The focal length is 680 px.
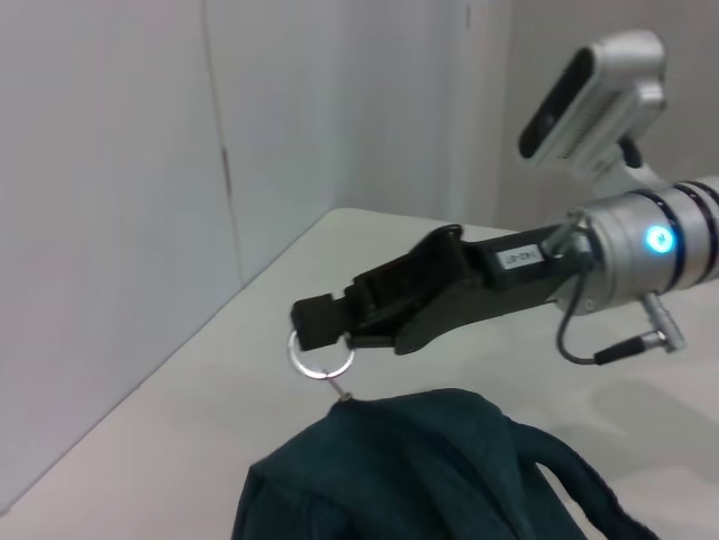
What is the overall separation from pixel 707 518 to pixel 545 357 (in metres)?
0.183

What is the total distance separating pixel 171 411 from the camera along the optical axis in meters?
0.550

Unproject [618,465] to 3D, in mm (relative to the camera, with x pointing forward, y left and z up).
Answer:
(480, -185, -133)

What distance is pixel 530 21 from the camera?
136.0 centimetres

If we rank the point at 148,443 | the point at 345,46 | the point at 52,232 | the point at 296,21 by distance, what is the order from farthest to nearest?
the point at 345,46
the point at 296,21
the point at 148,443
the point at 52,232

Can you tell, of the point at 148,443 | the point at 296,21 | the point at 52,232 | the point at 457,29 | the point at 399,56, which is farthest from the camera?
the point at 457,29

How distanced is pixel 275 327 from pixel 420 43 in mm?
518

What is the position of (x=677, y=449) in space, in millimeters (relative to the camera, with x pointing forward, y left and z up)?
(489, -230, -125)

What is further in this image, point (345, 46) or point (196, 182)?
point (345, 46)

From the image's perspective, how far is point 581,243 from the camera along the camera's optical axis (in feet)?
1.184

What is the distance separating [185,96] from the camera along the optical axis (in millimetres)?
528

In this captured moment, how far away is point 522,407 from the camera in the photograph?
0.534 meters

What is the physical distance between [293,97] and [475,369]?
0.317 metres

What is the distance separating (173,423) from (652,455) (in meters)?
0.354

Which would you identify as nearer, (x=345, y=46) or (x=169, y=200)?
(x=169, y=200)

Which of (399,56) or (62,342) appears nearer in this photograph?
(62,342)

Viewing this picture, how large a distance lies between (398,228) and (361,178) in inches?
4.12

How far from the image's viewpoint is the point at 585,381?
0.557m

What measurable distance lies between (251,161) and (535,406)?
12.92 inches

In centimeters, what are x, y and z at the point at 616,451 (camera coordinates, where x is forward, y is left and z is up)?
(49.0, -18.7, -12.7)

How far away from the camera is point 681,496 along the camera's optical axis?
1.483 ft

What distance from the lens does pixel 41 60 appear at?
1.322ft

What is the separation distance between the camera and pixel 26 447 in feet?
1.517
